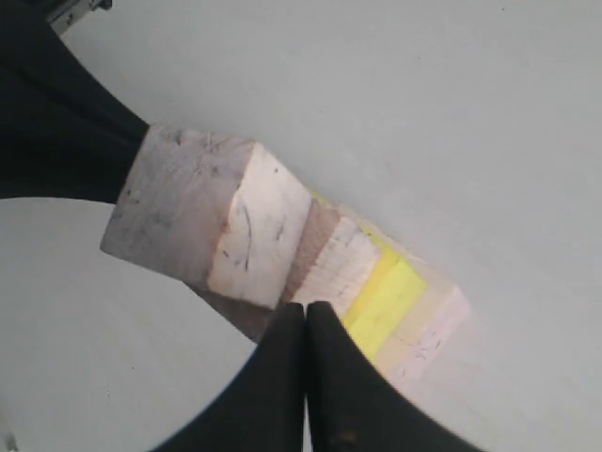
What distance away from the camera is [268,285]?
13.6cm

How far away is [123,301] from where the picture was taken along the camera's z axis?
416 mm

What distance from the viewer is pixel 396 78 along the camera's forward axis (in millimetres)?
378

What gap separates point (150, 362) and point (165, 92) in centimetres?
26.9

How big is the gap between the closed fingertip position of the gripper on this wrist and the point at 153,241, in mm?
47

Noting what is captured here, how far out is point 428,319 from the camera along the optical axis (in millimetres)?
231

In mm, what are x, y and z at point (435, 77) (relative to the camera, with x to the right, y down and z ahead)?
(105, -101, 364)

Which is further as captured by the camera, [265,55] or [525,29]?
[265,55]

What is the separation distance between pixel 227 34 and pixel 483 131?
0.281 m

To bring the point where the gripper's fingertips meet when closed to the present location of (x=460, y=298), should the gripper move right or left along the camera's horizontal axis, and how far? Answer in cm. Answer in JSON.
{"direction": "right", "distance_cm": 8.6}

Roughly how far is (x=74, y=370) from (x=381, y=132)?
0.335 metres

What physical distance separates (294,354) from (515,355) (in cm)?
23.6

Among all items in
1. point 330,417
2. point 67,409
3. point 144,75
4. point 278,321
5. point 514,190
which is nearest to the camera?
point 330,417

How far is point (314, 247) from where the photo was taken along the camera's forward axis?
0.146m

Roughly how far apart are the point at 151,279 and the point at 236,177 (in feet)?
1.066

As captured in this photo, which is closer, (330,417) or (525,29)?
(330,417)

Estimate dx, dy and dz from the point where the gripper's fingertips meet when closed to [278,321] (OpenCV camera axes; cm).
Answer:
(-0.6, -0.8, -1.7)

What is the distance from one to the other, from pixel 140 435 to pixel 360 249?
11.61 inches

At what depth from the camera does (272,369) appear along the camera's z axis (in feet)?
0.275

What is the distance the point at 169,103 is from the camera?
1.575 feet

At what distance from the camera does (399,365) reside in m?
0.233

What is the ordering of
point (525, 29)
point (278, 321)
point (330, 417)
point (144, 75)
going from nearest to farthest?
point (330, 417)
point (278, 321)
point (525, 29)
point (144, 75)

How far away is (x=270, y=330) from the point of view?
0.326ft

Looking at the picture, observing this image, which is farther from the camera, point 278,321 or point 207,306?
point 207,306

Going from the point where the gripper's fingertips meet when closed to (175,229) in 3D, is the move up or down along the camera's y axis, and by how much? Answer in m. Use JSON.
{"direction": "up", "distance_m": 0.028}

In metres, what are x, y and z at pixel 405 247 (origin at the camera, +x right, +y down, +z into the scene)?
(0.075, 0.028, 0.328)

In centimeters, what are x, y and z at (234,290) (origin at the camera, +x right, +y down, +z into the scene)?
(-1.7, 2.2, 12.1)
